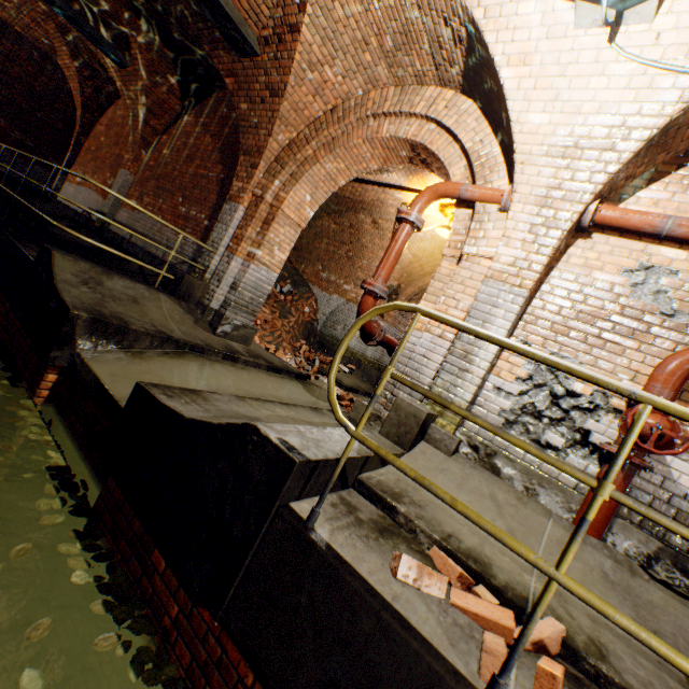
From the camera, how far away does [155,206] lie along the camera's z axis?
816 centimetres

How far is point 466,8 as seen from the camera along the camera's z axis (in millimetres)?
3432

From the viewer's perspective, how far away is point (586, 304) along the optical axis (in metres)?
3.40

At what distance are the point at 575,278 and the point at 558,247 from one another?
14.4 inches

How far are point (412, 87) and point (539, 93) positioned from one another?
87.9 inches

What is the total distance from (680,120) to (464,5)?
228cm

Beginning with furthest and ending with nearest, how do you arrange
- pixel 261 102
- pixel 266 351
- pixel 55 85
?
pixel 55 85, pixel 266 351, pixel 261 102

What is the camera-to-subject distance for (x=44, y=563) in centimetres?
330

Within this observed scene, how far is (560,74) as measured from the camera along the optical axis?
3211 millimetres

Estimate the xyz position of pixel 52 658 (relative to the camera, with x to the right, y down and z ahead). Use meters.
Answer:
(-2.22, 2.38, 2.61)

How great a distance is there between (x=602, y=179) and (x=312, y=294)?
9.01 m

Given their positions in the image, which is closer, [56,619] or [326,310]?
[56,619]

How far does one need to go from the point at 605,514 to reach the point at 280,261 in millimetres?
5800

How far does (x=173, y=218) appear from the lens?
25.0ft

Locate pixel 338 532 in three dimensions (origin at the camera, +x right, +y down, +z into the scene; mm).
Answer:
(-33, 1050, 1926)

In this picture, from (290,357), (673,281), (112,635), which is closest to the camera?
(112,635)

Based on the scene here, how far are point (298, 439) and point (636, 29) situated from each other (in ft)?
13.6

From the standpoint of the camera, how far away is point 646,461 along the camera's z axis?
9.53ft

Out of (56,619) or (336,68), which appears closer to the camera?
(56,619)

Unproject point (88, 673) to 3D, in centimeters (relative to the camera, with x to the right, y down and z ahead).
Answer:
(-177, 228, 238)

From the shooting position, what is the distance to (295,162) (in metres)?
5.96

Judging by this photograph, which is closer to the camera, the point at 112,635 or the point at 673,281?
the point at 112,635

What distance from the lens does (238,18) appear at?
4.96 m
